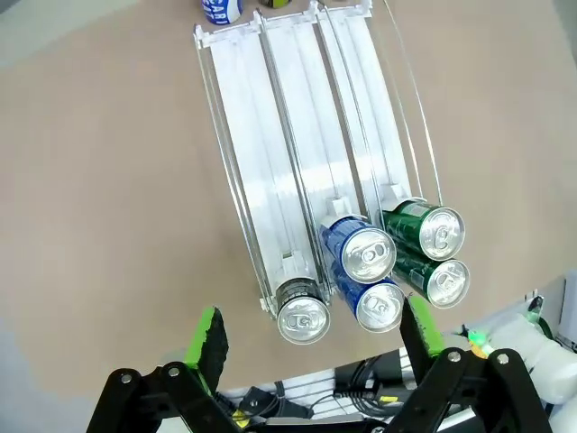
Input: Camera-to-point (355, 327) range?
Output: It's about 17.6 inches away.
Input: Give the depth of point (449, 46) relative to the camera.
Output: Point (449, 46) sits about 15.8 inches away.
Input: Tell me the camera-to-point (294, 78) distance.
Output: About 15.4 inches from the camera.
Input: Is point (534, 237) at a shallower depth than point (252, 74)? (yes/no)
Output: no
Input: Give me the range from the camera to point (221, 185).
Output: Point (221, 185) sits about 16.1 inches away.
